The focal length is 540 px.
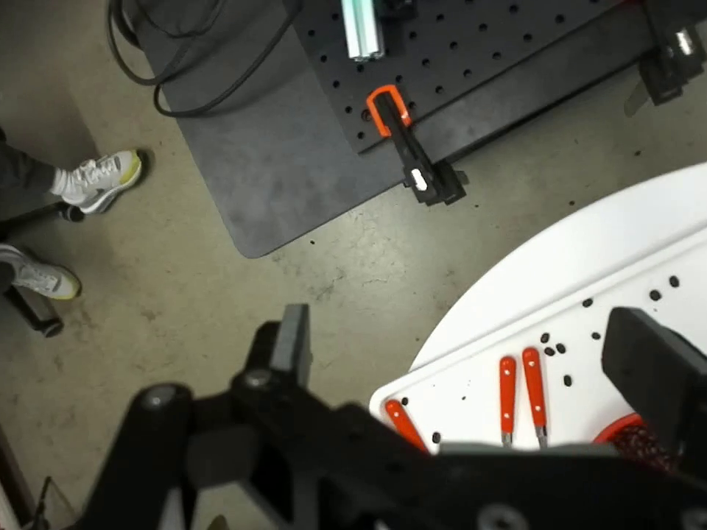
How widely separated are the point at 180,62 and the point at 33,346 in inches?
73.77

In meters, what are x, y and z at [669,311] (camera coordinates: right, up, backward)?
(0.322, -0.048, -0.552)

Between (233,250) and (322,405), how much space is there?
1668mm

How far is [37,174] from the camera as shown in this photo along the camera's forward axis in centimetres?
169.5

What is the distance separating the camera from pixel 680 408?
120 mm

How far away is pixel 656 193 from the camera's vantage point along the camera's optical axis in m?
0.544

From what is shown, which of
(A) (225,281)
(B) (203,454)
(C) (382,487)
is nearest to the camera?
(C) (382,487)

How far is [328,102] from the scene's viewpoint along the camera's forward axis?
0.504m

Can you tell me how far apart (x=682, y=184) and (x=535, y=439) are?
31.6 centimetres

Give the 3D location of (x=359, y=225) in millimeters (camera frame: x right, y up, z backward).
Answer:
(18, 117, -1596)

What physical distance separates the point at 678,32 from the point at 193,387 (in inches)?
69.34

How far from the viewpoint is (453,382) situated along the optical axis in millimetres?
651

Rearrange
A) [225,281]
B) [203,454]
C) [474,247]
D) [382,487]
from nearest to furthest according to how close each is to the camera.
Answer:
1. [382,487]
2. [203,454]
3. [474,247]
4. [225,281]

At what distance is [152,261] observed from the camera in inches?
72.07

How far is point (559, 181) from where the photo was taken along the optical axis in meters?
1.423

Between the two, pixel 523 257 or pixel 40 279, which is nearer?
pixel 523 257

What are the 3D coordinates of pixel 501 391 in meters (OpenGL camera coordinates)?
(0.171, -0.146, -0.623)

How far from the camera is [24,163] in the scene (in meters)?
1.654

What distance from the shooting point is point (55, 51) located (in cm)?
188.0

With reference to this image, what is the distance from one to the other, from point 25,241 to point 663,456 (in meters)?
2.127

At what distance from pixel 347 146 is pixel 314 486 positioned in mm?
442

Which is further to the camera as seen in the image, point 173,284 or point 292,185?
point 173,284
